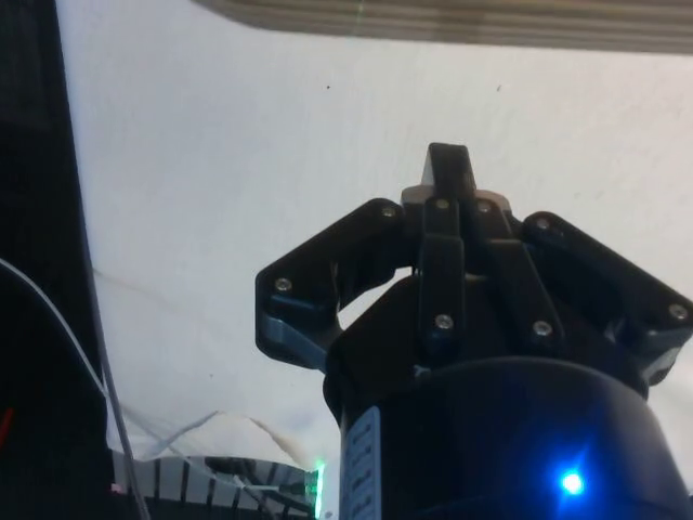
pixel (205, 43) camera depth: 440 millimetres.
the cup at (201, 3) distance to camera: Not in view.
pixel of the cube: Not in the image.
